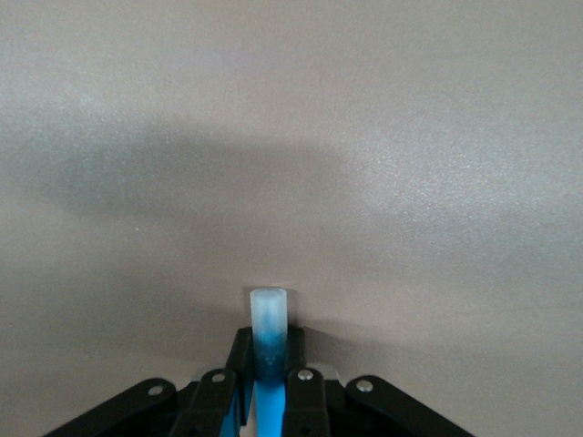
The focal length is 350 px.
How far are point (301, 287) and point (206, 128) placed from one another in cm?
7.8

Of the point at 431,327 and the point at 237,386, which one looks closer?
the point at 237,386

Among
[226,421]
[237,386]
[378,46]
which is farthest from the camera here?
[378,46]

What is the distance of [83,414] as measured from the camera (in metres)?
0.098

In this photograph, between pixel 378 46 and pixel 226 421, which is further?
pixel 378 46

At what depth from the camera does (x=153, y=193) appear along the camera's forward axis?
14.9cm

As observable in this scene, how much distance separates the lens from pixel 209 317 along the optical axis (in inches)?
6.13

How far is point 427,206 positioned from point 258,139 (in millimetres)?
76

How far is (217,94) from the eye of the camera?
0.471ft

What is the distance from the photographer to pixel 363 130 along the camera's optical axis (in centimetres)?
14.5

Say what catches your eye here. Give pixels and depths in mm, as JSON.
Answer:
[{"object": "blue marker", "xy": [271, 329], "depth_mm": 143}]

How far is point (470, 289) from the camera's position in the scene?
6.00 inches

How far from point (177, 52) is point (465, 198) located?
0.438 ft

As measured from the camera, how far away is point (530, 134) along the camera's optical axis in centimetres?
14.4

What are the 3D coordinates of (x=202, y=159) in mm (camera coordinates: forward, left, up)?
(147, 38, 25)

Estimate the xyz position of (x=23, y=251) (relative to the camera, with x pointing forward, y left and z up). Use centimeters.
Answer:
(15.3, 11.9, -1.4)

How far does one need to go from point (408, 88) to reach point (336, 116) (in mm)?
31

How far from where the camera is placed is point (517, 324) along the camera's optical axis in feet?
0.505
